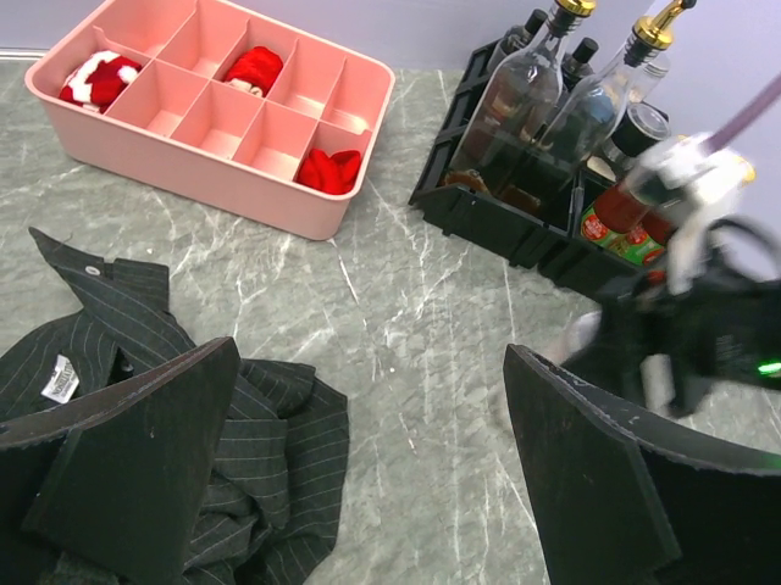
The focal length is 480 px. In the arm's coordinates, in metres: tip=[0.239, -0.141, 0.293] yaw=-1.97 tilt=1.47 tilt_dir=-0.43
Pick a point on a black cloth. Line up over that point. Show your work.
Black cloth: at (266, 527)
Where the gripper would land: (287, 485)
Offset right in the picture: about -0.009 m
Offset up in the picture: about -0.025 m
Picture right, in the arm's axes = (cos(yaw), sin(yaw)) = (cos(-1.97), sin(-1.97)) = (-0.389, -0.921)
Picture up, in the arm's axes = (-sin(yaw), cos(yaw)) = (0.921, -0.389)
Move = offset right * picture right + offset up * picture up = -0.009 * (-0.389, -0.921) + (-0.025) * (0.921, -0.389) = (-0.020, 0.018) m
Target = tip + move = (0.239, -0.141) + (-0.020, 0.018) = (0.219, -0.123) m
Distance to move = sqrt((-0.020)^2 + 0.018^2) = 0.027 m
Already lined up (within 0.02 m)? 0.027 >= 0.02, so no
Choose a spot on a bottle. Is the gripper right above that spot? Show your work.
Bottle: at (521, 94)
Where the gripper would land: (287, 485)
Offset right in the picture: about 0.160 m
Offset up in the picture: about 0.340 m
Picture right, in the arm's axes = (cos(yaw), sin(yaw)) = (cos(-1.97), sin(-1.97)) = (-0.389, -0.921)
Picture up, in the arm's axes = (-sin(yaw), cos(yaw)) = (0.921, -0.389)
Move = offset right * picture right + offset up * picture up = 0.160 * (-0.389, -0.921) + 0.340 * (0.921, -0.389) = (0.251, -0.280) m
Target = tip + move = (0.239, -0.141) + (0.251, -0.280) = (0.490, -0.421) m
Distance to move = sqrt(0.251^2 + (-0.280)^2) = 0.376 m
Lined up (within 0.02 m)? 0.376 >= 0.02, so no
